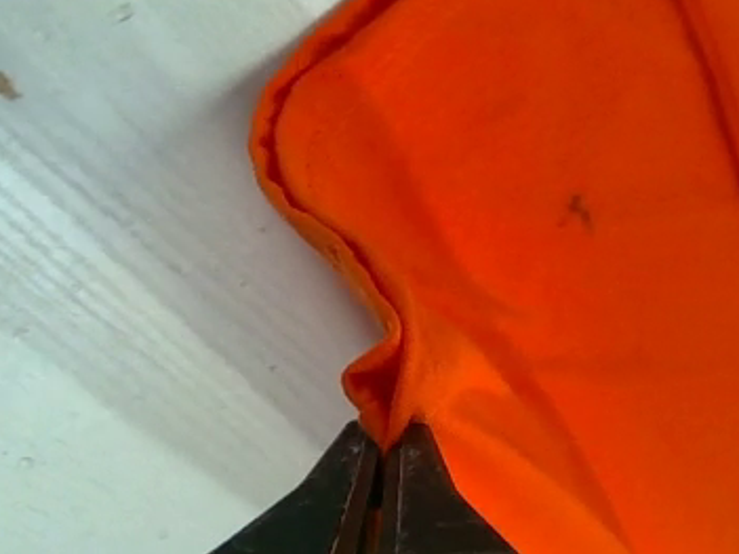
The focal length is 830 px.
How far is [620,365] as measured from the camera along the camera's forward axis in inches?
12.44

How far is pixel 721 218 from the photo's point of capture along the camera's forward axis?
0.971 ft

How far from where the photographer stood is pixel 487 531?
3.55 inches

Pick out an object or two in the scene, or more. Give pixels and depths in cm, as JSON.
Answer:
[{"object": "t-shirt", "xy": [643, 211], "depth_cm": 27.8}]

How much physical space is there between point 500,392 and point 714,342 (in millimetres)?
107

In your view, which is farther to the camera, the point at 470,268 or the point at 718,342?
the point at 718,342

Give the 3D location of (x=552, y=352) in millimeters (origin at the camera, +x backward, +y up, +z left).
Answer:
(-295, -27, -66)

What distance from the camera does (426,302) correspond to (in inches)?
10.08

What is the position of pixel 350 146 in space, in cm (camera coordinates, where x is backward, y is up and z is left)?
(-22.3, 3.4, 0.5)

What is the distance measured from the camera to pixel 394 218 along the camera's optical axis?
0.781 feet

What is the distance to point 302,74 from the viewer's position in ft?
0.675

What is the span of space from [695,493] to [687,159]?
191 millimetres

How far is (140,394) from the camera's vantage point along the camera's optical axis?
235 millimetres

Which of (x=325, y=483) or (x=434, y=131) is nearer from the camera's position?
(x=325, y=483)

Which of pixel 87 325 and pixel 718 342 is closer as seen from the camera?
pixel 87 325

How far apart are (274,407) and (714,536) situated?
28.0 cm

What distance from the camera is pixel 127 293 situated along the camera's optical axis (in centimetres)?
21.8

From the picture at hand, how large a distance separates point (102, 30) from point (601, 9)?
13.2 centimetres
